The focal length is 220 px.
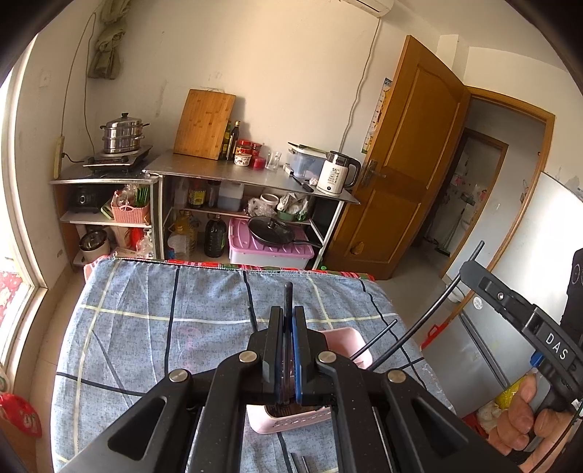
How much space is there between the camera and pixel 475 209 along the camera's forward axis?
2783mm

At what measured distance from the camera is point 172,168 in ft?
3.16

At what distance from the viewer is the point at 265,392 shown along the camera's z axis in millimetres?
67

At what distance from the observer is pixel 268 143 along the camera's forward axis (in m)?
1.38

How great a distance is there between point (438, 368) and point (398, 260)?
1221 millimetres

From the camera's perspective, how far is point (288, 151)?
143.7 cm

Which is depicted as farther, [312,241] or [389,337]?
[312,241]

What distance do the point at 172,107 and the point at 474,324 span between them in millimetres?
2044

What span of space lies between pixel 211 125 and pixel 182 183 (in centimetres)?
40.7

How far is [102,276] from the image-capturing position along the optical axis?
1.221ft

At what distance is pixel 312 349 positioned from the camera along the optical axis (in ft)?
0.28

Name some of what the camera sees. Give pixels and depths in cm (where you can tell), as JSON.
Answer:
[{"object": "white kettle", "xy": [336, 174], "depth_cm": 115.0}, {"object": "clear tub", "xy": [304, 163]}, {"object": "black chopstick", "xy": [288, 294]}, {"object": "pink holder", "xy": [349, 344], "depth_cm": 29.8}, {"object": "pink basket", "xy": [129, 211], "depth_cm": 94.1}, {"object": "blue checked cloth", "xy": [145, 328], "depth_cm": 33.2}]

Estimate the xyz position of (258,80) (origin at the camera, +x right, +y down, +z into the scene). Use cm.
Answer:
(-19.4, -110.8, 109.7)

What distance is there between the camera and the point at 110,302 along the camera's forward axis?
33.7cm

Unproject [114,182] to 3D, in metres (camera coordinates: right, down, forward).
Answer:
(-0.854, -0.355, 0.810)

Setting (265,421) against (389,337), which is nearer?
(265,421)

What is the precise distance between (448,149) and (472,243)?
1440 millimetres

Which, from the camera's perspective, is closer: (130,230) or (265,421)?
(265,421)
